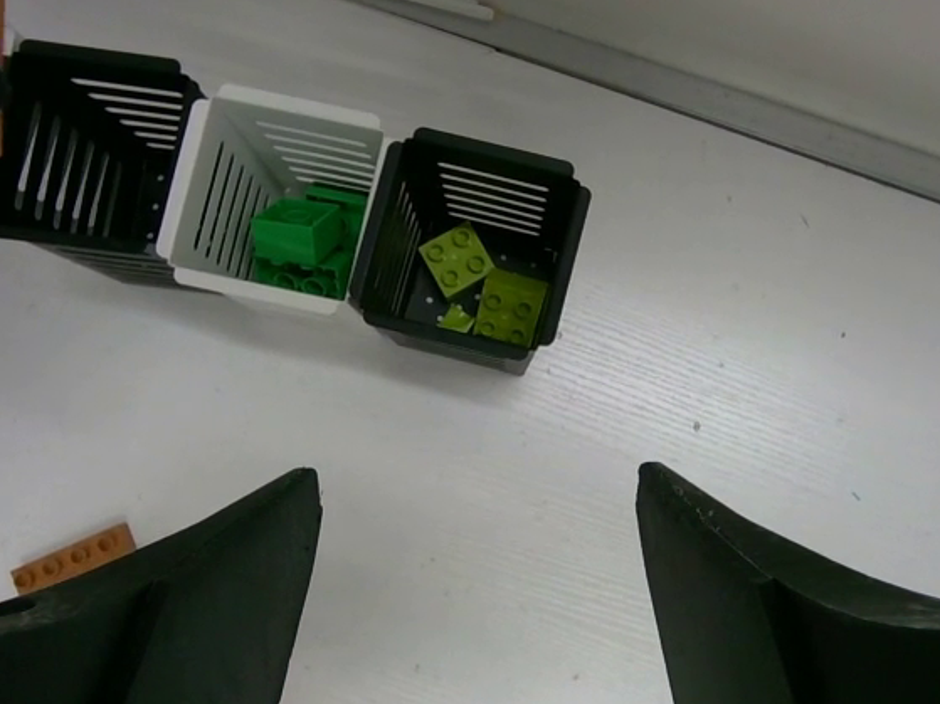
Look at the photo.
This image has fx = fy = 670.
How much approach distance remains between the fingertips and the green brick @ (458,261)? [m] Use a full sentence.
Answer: The green brick @ (458,261) lies ahead of the gripper tips, along the gripper axis, by 0.203m.
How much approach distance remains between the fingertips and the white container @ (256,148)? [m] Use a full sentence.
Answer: The white container @ (256,148) lies ahead of the gripper tips, along the gripper axis, by 0.218m.
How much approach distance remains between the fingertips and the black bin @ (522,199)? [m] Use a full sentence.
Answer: The black bin @ (522,199) lies ahead of the gripper tips, along the gripper axis, by 0.188m.
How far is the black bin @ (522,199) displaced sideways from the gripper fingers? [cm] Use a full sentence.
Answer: With respect to the gripper tips, the lateral displacement of the black bin @ (522,199) is 1.6cm to the right.
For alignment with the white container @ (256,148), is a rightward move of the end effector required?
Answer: No.
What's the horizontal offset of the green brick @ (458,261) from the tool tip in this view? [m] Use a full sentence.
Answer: The left-right offset of the green brick @ (458,261) with respect to the end effector is 0.017m to the left.
